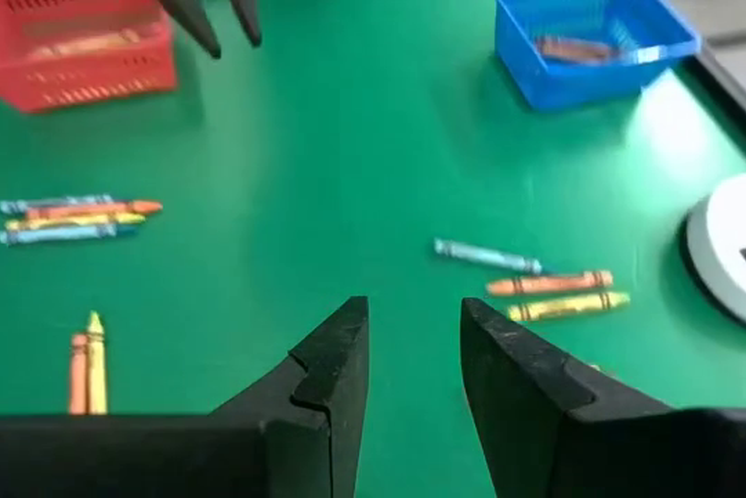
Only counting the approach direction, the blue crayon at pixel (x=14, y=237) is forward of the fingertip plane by 20.0 centimeters.
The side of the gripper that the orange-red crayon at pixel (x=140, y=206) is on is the left.
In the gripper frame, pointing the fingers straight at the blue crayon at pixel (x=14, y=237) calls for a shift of 27.0 centimeters to the left and 5.0 centimeters down.
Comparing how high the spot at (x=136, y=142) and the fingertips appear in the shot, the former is higher.
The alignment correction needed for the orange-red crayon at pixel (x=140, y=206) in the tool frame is 19.0 centimeters to the left and 3.5 centimeters down.
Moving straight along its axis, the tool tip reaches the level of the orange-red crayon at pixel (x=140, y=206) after 22.5 centimeters.
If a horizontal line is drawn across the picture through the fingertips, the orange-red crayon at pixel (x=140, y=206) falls above it.
